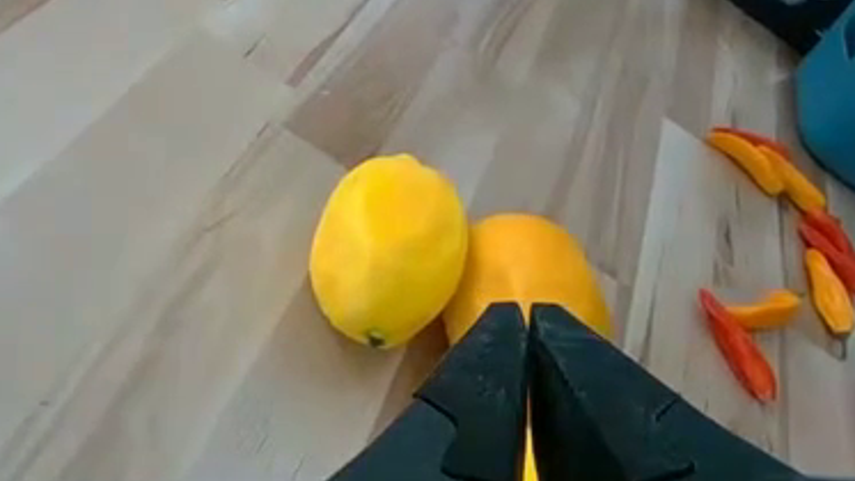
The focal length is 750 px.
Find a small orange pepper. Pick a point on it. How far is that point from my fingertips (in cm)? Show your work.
Where the fingertips would meet: pixel (532, 342), depth ≈ 11.0 cm
Small orange pepper: pixel (730, 145), depth ≈ 44.4 cm
Ahead = object depth − fingertip depth = 44.4 − 11.0 = 33.4 cm
Right of the fingertips ≈ 15.0 cm
Down from the fingertips ≈ -5.9 cm
Total distance = √(ahead² + right² + down²) = √(33.4² + 15.0² + (-5.9)²) = 37.1 cm
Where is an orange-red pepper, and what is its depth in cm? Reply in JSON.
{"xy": [849, 264], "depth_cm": 42.9}
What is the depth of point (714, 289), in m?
0.371
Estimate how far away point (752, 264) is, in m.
0.400
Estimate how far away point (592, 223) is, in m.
0.354
